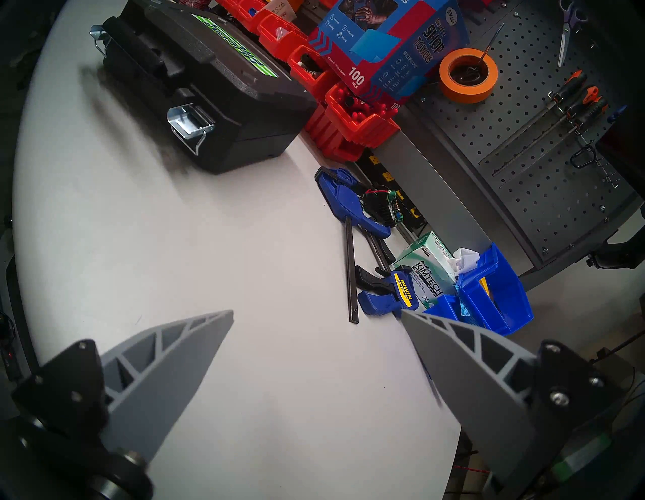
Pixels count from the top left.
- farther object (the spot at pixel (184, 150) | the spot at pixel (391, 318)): the spot at pixel (391, 318)
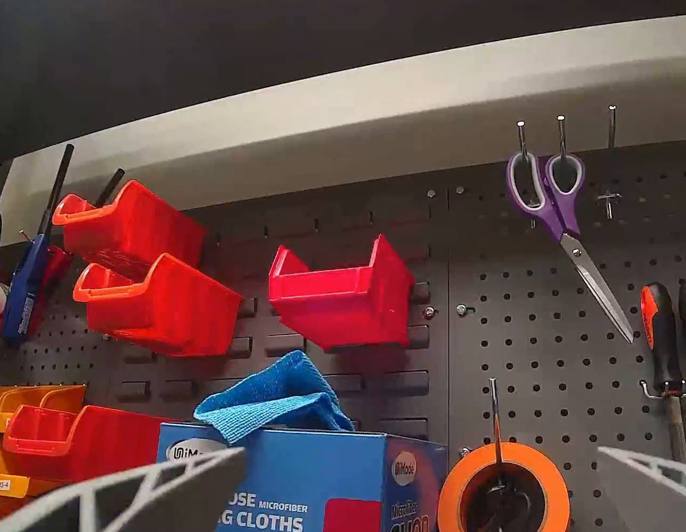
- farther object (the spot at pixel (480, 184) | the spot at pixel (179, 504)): the spot at pixel (480, 184)
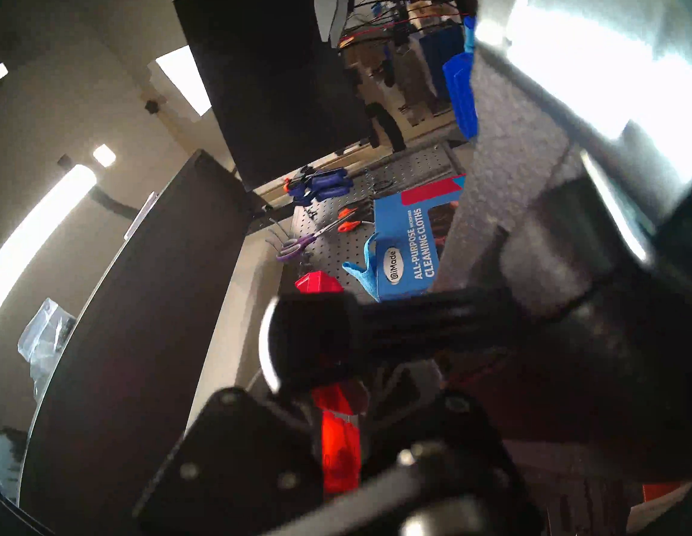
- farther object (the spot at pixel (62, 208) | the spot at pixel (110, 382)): the spot at pixel (62, 208)
